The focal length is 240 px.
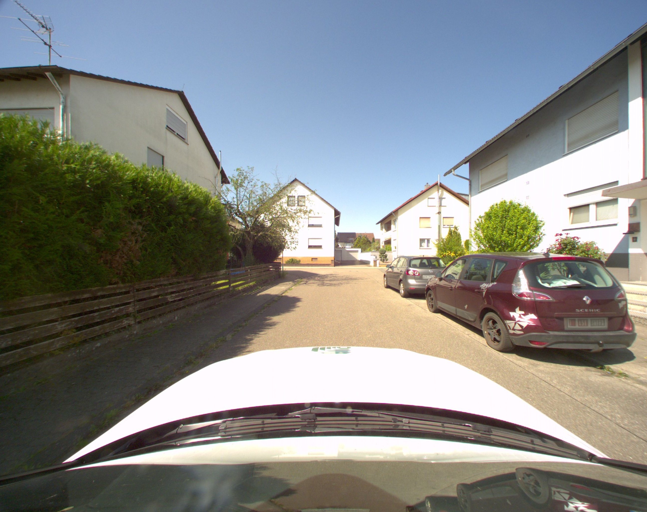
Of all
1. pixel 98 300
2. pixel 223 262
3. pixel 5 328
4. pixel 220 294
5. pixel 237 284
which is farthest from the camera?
pixel 237 284

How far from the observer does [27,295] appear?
9.75 ft

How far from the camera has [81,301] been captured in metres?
3.98

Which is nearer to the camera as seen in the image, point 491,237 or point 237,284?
point 491,237

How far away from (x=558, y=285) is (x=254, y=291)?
951cm

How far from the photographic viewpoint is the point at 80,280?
355 cm

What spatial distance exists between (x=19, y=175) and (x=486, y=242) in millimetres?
11085

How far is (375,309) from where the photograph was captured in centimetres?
683

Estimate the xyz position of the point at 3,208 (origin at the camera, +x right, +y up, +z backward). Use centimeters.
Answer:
(-355, 49, -264)

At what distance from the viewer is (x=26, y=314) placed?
3.13 meters

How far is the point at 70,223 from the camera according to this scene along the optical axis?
3161 mm

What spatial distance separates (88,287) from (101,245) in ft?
2.13

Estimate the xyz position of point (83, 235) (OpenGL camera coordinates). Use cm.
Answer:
(-335, 25, -332)

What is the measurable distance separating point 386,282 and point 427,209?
23.6 metres

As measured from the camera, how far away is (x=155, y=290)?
568 cm

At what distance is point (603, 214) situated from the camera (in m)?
8.11

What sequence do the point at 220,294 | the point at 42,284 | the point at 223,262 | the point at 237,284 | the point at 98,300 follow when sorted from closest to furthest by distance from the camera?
the point at 42,284
the point at 98,300
the point at 223,262
the point at 220,294
the point at 237,284

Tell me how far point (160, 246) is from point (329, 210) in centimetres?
2782

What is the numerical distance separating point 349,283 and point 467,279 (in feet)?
27.3

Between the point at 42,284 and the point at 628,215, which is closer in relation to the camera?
the point at 42,284

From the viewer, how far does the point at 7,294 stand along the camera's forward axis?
2.73 metres

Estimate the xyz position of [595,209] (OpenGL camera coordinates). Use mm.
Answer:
(9178, 1525, -8311)

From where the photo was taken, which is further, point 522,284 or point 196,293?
point 196,293
